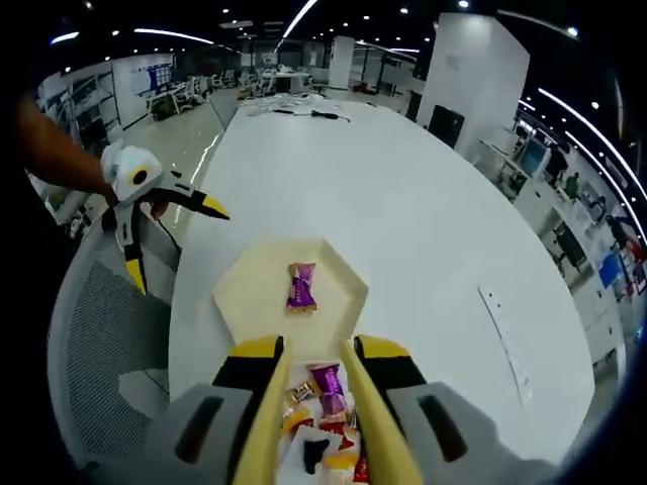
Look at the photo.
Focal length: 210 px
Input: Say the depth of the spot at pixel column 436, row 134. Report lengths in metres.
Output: The depth is 2.136 metres.
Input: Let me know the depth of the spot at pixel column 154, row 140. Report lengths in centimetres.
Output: 279.1 centimetres or so.
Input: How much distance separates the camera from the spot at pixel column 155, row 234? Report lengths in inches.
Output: Somewhere near 12.0 inches.
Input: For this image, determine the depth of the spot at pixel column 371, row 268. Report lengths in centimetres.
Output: Estimated at 36.6 centimetres.
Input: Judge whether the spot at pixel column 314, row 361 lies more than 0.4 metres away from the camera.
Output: No
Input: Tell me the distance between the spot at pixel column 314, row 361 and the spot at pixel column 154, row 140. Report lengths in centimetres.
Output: The distance is about 462.6 centimetres.
